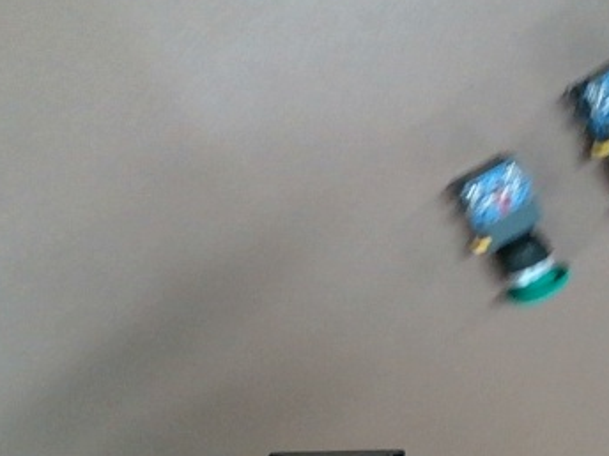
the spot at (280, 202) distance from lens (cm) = 38.1
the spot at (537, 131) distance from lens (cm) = 38.0
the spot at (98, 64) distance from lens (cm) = 36.5
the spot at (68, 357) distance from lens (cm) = 39.3
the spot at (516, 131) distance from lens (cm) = 37.9
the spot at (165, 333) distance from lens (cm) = 39.3
